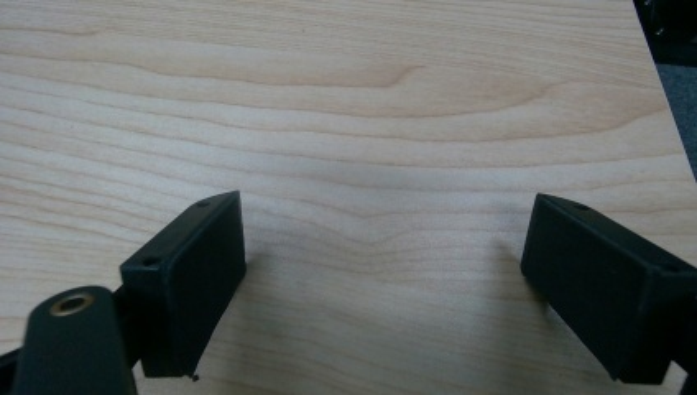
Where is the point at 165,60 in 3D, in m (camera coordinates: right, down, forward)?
(-0.073, -0.055, 0.142)

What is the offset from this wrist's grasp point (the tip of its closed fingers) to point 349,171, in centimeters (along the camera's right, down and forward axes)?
(-0.8, -1.5, 0.6)

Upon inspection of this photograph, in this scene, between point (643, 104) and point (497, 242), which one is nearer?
point (497, 242)

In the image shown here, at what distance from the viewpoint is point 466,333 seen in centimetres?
9.5

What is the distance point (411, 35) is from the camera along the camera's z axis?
14.8 centimetres

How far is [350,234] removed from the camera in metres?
0.108

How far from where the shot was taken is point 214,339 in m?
0.095

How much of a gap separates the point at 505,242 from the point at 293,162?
0.234 ft

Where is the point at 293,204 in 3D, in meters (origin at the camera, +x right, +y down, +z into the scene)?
(-0.017, 0.002, 0.113)

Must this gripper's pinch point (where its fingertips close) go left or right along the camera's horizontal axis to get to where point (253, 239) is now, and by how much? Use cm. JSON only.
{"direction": "left", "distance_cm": 3.7}

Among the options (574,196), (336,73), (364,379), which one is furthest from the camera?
(336,73)

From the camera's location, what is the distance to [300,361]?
9.2 cm

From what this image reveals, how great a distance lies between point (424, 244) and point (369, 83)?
0.217 ft

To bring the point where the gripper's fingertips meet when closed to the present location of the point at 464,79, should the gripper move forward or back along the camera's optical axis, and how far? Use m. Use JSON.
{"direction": "forward", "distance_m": 0.024}

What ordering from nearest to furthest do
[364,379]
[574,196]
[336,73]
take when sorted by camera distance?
[364,379], [574,196], [336,73]

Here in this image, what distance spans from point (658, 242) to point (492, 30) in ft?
0.326

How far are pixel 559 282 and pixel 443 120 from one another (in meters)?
0.068

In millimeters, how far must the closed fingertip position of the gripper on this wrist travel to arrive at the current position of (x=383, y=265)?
16

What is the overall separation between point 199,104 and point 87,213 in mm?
52

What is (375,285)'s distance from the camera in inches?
3.98

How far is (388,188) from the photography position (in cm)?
11.5

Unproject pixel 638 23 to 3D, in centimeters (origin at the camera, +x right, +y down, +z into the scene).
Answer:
(12.4, -7.4, 15.2)

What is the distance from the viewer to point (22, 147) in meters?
0.123

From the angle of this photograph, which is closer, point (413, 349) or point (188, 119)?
point (413, 349)

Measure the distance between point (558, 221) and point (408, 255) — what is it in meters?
0.041

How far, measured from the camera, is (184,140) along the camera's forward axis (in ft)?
0.407
